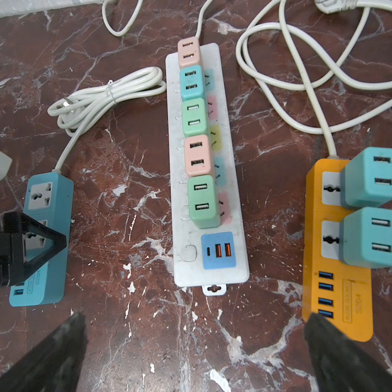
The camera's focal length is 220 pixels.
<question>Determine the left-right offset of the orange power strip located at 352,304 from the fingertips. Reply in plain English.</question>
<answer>Roughly 14.4 cm right.</answer>
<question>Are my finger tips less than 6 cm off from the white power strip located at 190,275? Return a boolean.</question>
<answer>false</answer>
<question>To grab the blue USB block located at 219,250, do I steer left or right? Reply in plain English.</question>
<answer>Should be right.</answer>
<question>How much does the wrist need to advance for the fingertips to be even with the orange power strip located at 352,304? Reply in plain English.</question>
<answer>Close to 7.2 cm.</answer>
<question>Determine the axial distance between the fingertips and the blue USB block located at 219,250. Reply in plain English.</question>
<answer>About 12.3 cm.</answer>
